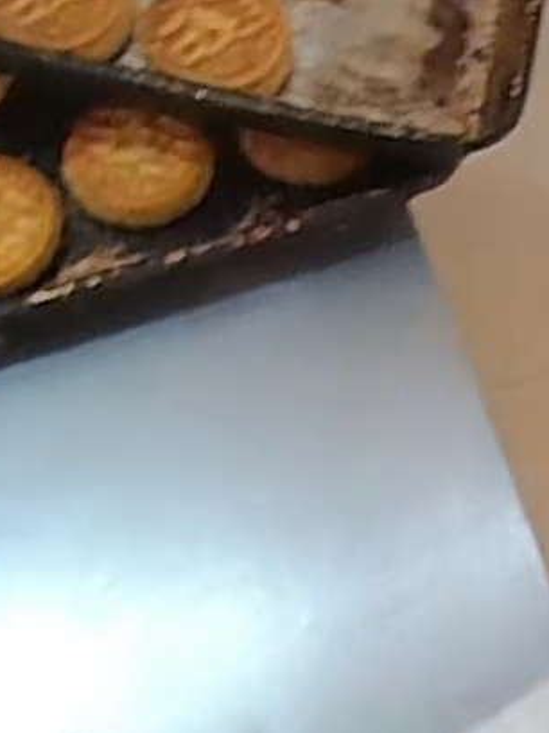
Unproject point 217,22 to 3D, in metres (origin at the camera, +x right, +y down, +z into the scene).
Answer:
(-0.028, -0.173, 0.546)

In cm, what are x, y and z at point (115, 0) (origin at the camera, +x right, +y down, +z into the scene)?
(-8.2, -18.9, 56.0)

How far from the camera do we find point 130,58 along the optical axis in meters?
0.567

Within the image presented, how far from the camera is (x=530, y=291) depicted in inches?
56.60

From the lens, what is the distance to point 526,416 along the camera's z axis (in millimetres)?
1374

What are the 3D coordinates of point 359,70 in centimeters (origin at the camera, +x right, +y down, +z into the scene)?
(4.5, -15.6, 57.3)

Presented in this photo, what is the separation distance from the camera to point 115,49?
1.848 ft

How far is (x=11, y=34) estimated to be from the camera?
0.550m

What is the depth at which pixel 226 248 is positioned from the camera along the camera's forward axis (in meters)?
0.533

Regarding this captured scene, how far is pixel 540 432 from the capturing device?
1.357m

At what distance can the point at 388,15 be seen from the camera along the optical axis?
0.586 m

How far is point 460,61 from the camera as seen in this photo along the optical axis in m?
0.579
